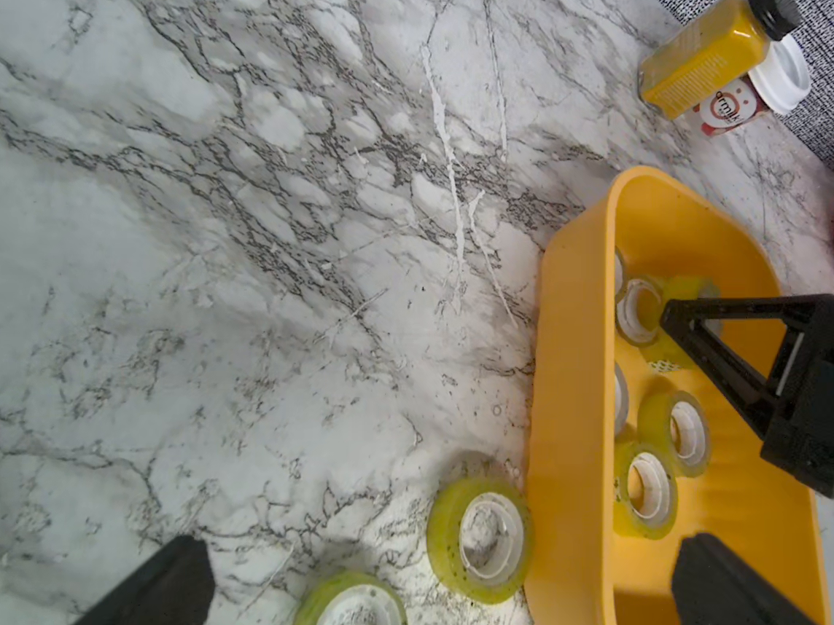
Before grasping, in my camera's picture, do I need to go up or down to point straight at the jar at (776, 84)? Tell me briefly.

Shift up, then it points at the jar at (776, 84).

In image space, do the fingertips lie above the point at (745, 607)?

Yes.

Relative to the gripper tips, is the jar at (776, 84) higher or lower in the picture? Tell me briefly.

The jar at (776, 84) is higher in the picture.

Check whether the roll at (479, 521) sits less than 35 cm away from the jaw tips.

Yes.

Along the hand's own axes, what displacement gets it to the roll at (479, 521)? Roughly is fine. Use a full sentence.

It's 2 cm right, 11 cm down and 9 cm forward in the gripper's frame.

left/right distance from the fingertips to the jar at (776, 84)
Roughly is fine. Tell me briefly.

It comes to 26 cm right.

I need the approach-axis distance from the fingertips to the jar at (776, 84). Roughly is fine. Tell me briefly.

33 cm along the approach axis.

